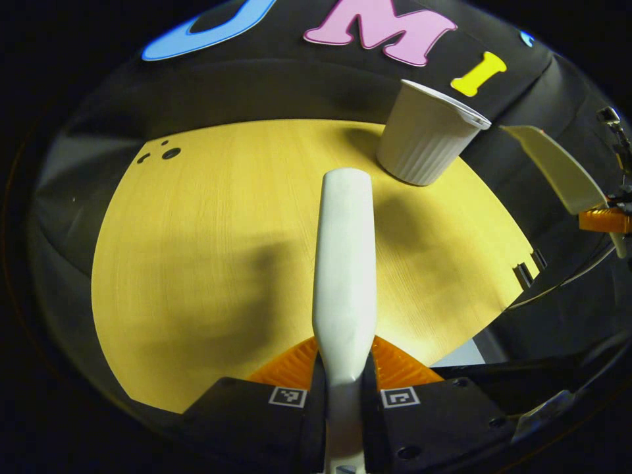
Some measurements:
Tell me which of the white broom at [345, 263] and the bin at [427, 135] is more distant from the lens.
The bin
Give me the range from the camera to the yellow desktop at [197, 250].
0.245 meters
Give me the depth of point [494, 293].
0.277 meters
